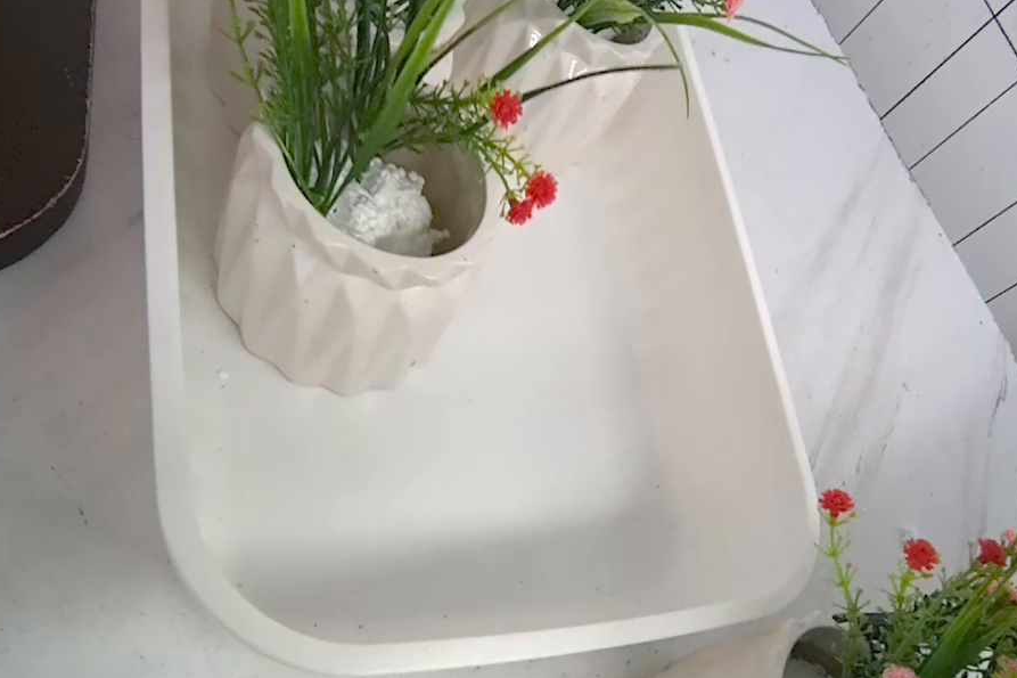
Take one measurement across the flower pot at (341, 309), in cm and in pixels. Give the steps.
True span ≈ 9.0 cm
Edges: (217, 246), (470, 282)
Span in pixels = sqrt((470 - 217)^2 + (282 - 246)^2) = 256 px
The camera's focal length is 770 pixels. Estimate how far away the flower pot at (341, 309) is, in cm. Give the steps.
Distance from the camera = focal length * true span / span in pixels = 770 * 9.0 / 256 = 27.1 cm
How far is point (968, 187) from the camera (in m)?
0.69
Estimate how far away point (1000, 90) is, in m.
0.65
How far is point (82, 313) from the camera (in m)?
0.27
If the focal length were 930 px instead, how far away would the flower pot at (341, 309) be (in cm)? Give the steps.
Distance from the camera = focal length * true span / span in pixels = 930 * 9.0 / 256 = 32.7 cm
